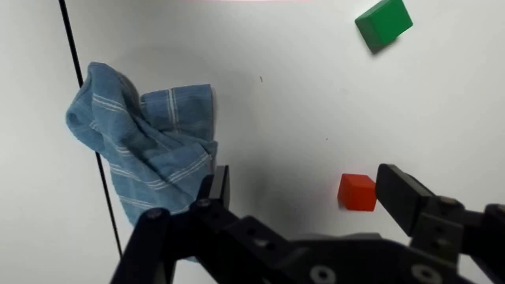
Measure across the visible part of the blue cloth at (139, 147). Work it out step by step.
Physical span: about 22.4 cm
Edge pixels: (73, 134), (211, 162)
Apparent span = sqrt((211 - 73)^2 + (162 - 134)^2) = 141 px
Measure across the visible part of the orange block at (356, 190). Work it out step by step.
Physical span: about 6.3 cm
Edge pixels: (355, 210), (358, 175)
Apparent span = sqrt((358 - 355)^2 + (210 - 175)^2) = 35 px
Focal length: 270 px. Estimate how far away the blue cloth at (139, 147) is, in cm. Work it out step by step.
Depth = focal length * physical span / apparent span = 270 * 22.4 / 141 = 42.9 cm
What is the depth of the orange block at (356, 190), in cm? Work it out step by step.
Depth = focal length * physical span / apparent span = 270 * 6.3 / 35 = 48.6 cm
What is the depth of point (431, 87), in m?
0.468
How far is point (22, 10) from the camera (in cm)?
40.9
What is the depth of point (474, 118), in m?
0.488
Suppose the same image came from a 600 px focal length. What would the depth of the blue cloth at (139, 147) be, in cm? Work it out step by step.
Depth = focal length * physical span / apparent span = 600 * 22.4 / 141 = 95.3 cm
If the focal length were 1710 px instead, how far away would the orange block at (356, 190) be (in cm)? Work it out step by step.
Depth = focal length * physical span / apparent span = 1710 * 6.3 / 35 = 307.8 cm
